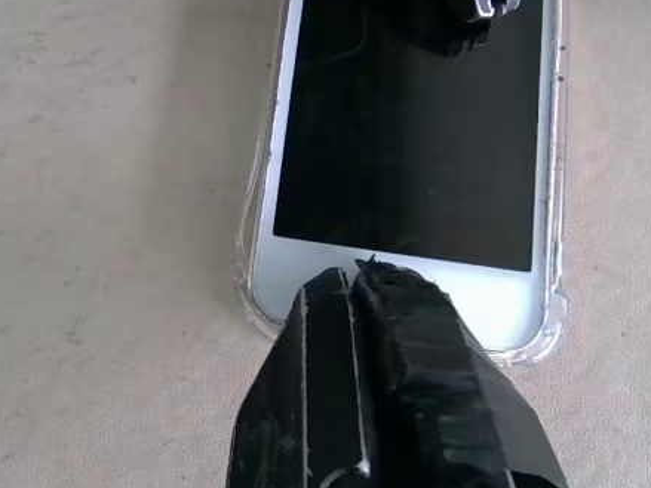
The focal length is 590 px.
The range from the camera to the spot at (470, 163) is 5 inches.
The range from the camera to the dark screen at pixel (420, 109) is 5 inches.
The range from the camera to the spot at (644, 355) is 5 inches.
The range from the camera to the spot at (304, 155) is 4 inches.
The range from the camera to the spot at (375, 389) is 3 inches.
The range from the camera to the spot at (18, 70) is 5 inches.
